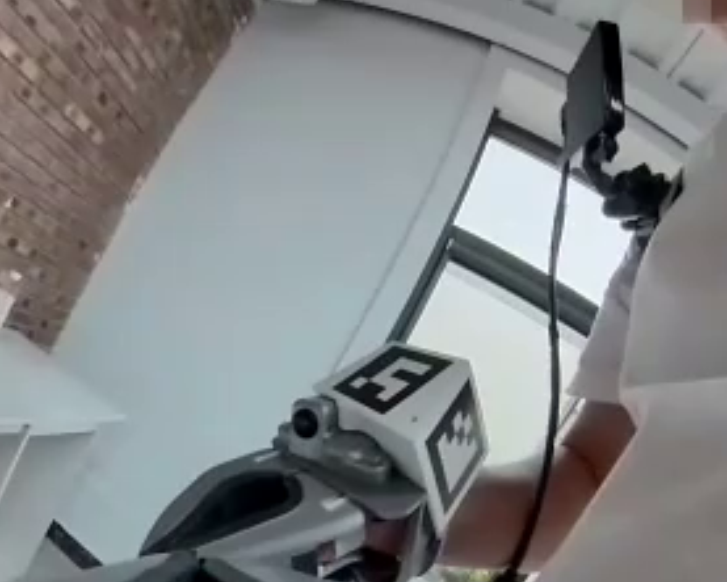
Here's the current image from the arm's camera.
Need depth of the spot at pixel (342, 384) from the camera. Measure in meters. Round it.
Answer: It's about 0.23 m away.
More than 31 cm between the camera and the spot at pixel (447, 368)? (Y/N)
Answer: N
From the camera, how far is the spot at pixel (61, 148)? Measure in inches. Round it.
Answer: About 41 in.
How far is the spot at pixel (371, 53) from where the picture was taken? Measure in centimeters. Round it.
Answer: 174 cm from the camera.
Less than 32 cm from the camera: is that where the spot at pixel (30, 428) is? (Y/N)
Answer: N
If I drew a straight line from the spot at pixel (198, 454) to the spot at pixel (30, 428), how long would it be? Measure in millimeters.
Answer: Looks like 686 mm.
